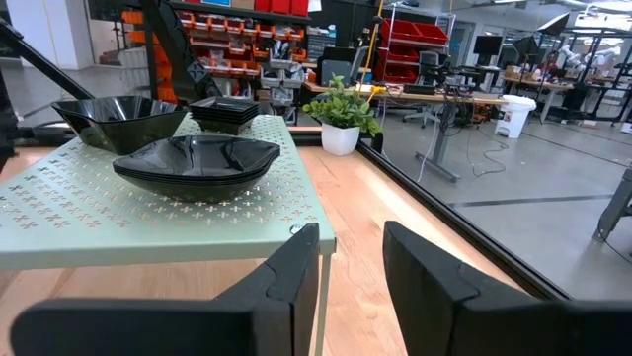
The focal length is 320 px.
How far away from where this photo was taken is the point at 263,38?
7.299 ft

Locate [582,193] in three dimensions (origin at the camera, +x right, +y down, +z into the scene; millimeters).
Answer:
(2509, 136, 2995)

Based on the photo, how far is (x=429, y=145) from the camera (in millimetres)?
3907

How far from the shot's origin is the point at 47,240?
0.539ft

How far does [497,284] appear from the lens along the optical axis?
64mm

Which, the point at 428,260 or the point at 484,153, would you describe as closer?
the point at 428,260

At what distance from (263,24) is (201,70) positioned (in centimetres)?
176.5

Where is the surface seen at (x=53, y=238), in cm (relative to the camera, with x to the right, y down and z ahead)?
(-14.0, 3.2, 16.7)

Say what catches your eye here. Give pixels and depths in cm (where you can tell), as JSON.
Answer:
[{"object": "potted plant", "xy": [341, 114], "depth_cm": 71.1}, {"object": "oval plate", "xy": [198, 163]}]

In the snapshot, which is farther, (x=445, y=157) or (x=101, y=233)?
(x=445, y=157)

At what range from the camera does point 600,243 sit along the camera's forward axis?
2.220 meters

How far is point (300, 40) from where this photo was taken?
2.344m

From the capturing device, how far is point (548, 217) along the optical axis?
2534 millimetres

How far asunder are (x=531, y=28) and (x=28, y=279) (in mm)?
5610

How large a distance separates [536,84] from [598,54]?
86.2 cm

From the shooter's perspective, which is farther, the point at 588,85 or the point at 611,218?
the point at 588,85

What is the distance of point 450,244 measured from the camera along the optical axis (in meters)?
0.452

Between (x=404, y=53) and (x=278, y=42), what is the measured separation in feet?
8.223
